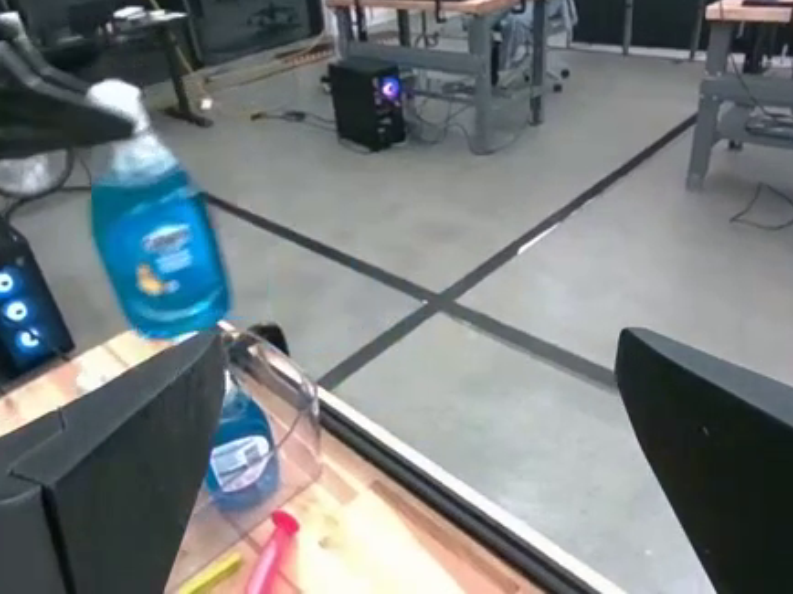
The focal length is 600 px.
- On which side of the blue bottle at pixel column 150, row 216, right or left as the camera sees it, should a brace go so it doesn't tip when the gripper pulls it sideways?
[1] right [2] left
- 1
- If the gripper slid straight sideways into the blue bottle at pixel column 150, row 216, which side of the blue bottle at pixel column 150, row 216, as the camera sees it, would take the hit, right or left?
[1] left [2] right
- 2
